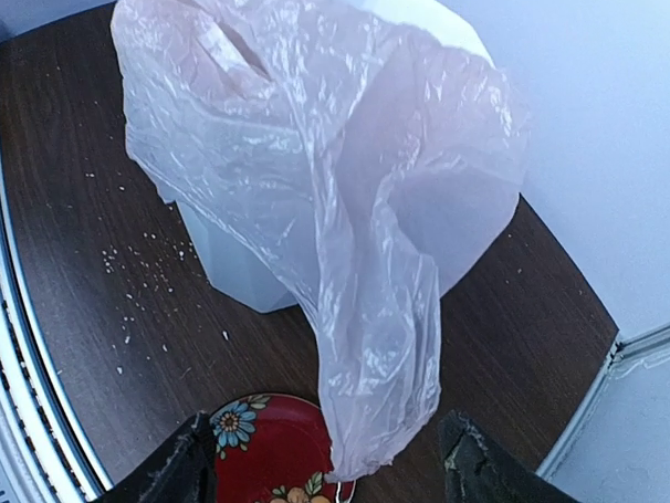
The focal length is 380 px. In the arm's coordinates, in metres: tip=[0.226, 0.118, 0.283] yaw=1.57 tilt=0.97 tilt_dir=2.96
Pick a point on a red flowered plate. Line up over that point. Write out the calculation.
Red flowered plate: pixel (272, 450)
Going straight down, the gripper lands at: (256, 433)
Error right in the image ≈ 0.015 m
Error up in the image ≈ -0.016 m
Image right, in the arm's axes = (cos(yaw), sin(yaw)) = (cos(1.57), sin(1.57)) = (0.001, 1.000)
Image up, in the arm's axes = (-sin(yaw), cos(yaw)) = (-1.000, 0.001)
Move = error right × image right + error up × image up = 0.015 × (0.001, 1.000) + (-0.016) × (-1.000, 0.001) = (0.016, 0.015) m
New position = tip + move = (0.226, 0.118) + (0.016, 0.015) = (0.242, 0.133) m
Length of the move = √(0.016² + 0.015²) = 0.022 m
Lined up already (within 0.02 m)? 0.022 ≥ 0.02, so no
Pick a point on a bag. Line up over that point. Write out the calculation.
Bag: pixel (354, 146)
Going straight down, the gripper lands at: (256, 433)
Error right in the image ≈ -0.001 m
Error up in the image ≈ 0.072 m
Image right, in the arm's axes = (cos(yaw), sin(yaw)) = (cos(1.57), sin(1.57)) = (0.001, 1.000)
Image up, in the arm's axes = (-sin(yaw), cos(yaw)) = (-1.000, 0.001)
Move = error right × image right + error up × image up = -0.001 × (0.001, 1.000) + 0.072 × (-1.000, 0.001) = (-0.072, -0.001) m
New position = tip + move = (0.226, 0.118) + (-0.072, -0.001) = (0.154, 0.117) m
Length of the move = √((-0.072)² + (-0.001)²) = 0.072 m
Lined up already (within 0.02 m)? 0.072 ≥ 0.02, so no
